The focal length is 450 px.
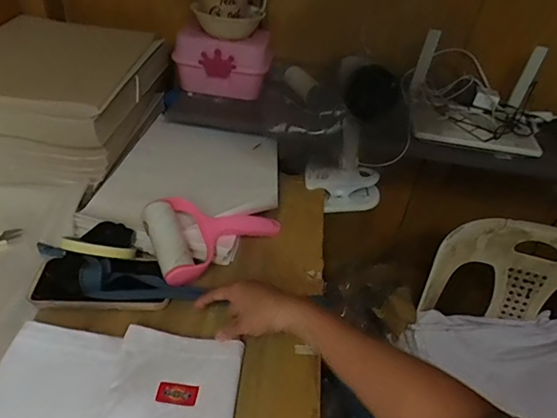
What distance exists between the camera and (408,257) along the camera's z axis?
1.128m

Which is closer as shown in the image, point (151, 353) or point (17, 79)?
point (151, 353)

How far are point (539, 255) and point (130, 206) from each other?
2.532 feet

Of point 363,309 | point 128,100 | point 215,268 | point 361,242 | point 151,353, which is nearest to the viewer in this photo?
point 151,353

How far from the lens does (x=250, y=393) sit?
46.9 cm

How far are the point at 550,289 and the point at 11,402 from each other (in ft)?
3.044

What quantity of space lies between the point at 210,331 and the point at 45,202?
332 mm

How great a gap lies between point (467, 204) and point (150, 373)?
0.720m

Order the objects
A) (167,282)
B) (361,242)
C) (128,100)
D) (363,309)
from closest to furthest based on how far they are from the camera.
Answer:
(167,282) → (128,100) → (363,309) → (361,242)

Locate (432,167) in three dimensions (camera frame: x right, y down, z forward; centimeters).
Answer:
(28.3, -7.6, 82.8)

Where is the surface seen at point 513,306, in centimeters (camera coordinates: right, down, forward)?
(48.9, 20.4, 94.0)

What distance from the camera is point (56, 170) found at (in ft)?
2.163

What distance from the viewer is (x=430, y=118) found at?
0.832 m

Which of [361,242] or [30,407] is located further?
[361,242]

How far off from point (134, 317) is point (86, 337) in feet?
0.183

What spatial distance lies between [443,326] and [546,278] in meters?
0.225

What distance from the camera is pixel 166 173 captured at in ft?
2.327

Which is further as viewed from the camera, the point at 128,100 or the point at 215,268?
the point at 128,100

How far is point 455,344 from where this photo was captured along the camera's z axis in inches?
35.36

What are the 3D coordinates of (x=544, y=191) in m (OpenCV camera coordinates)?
(0.510, -0.033, 0.863)

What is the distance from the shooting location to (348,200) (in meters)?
0.792

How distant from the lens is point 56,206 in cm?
63.5

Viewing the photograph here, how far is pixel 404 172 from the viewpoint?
2.788 ft
